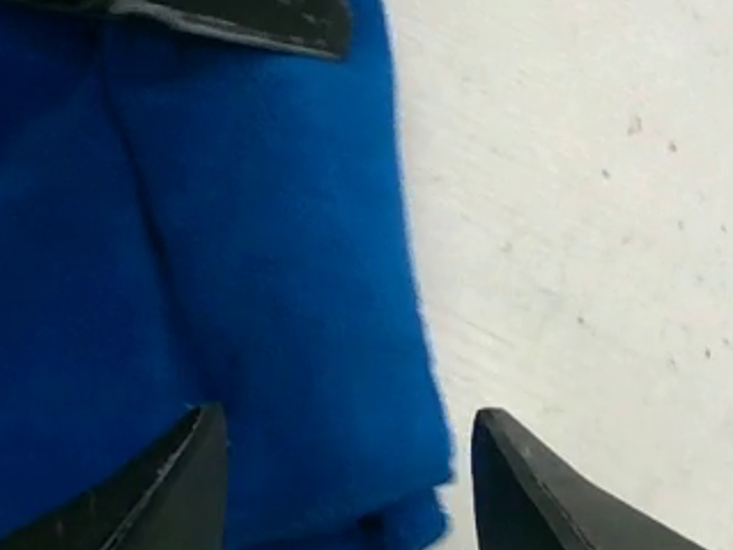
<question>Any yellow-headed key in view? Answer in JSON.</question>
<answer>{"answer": false}</answer>
<question>In terms of depth, which comes first from the camera: the point at <221, 24> or the point at <492, 436>? Answer in JSON.</question>
<answer>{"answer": "point at <492, 436>"}</answer>
<question>Need depth of the blue towel at pixel <63, 286> from the camera. Give it in cm. Answer in JSON.</question>
<answer>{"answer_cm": 21.4}</answer>
